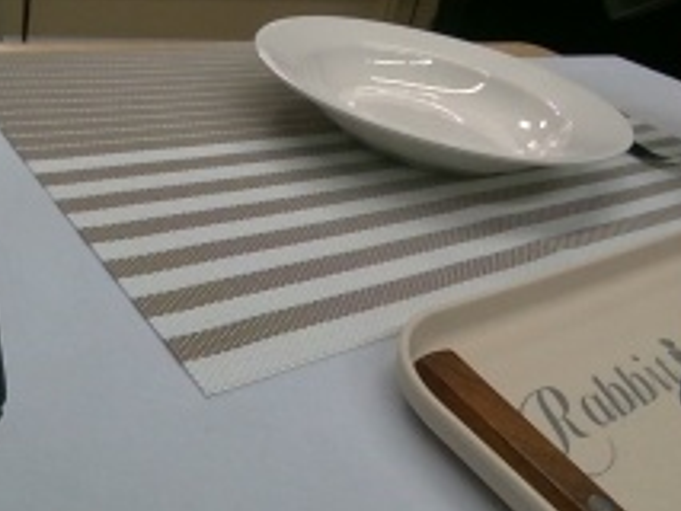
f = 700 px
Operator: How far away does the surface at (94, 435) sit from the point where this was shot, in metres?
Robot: 0.174 metres
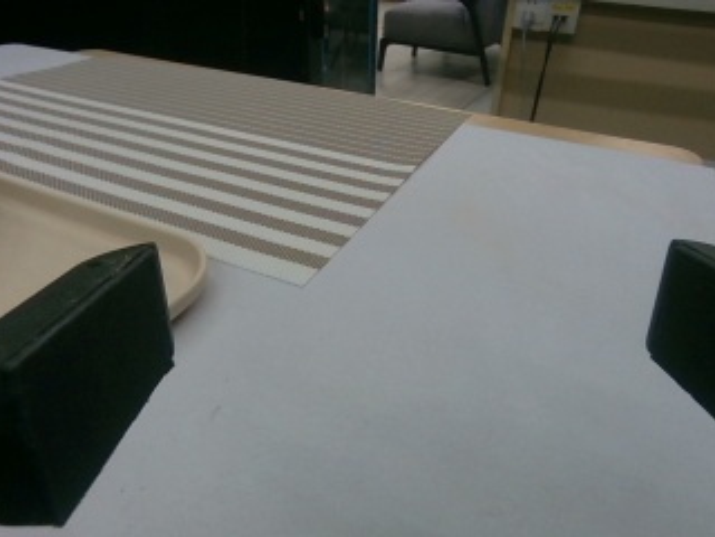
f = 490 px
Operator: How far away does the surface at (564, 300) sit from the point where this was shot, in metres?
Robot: 0.219 metres
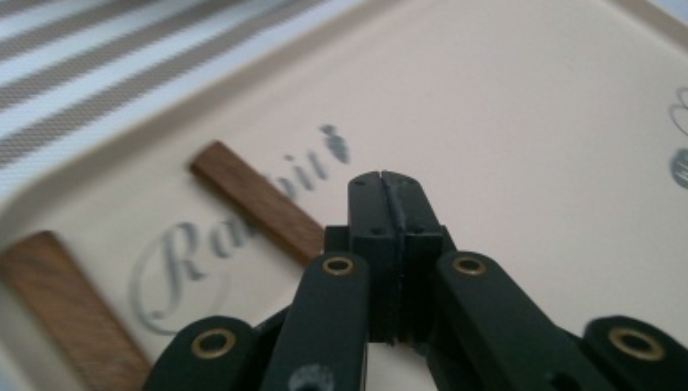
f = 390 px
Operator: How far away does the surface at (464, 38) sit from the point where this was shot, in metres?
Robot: 0.222 metres
